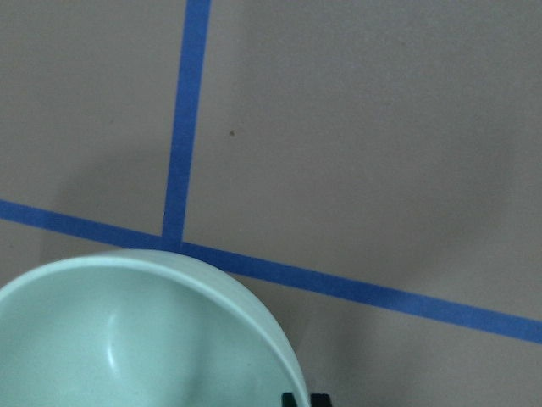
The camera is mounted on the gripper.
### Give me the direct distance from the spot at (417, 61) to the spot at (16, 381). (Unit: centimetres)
20.6 cm

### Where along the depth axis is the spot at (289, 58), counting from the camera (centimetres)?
15.2 cm

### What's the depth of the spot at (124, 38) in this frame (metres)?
0.161 m

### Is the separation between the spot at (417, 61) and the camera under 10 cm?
no

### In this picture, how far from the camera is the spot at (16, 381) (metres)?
0.163 m

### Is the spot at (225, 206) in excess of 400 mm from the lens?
no

